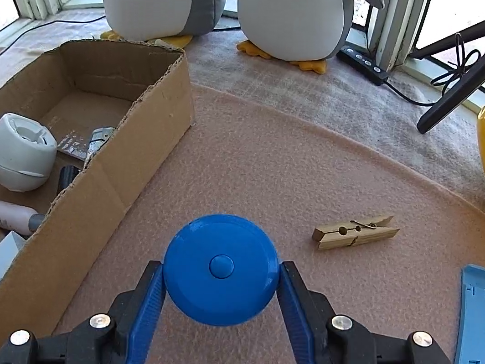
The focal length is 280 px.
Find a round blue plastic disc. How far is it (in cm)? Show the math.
Location: (219, 264)
Opposite edges: (163, 270), (278, 270)
Size in pixels = 278 − 163 = 115 px
True size ≈ 4.7 cm
Depth = focal length × true size / size in pixels = 280 × 4.7 / 115 = 11.4 cm
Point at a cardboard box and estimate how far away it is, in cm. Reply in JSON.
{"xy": [80, 87], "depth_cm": 26.2}
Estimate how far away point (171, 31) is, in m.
0.30
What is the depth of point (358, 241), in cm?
16.1
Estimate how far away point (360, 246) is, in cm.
16.5
